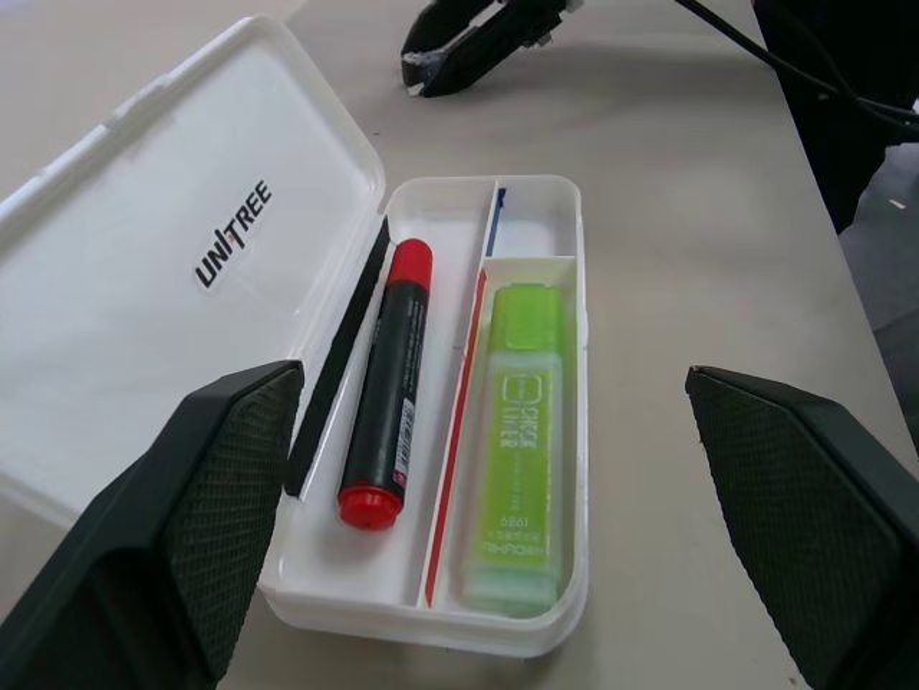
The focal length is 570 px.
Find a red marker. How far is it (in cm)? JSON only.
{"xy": [386, 387], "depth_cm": 18.6}
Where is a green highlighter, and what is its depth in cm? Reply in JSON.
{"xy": [520, 433], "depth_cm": 17.5}
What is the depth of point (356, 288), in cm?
21.9
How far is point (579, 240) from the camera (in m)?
0.240
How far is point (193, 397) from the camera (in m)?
0.076
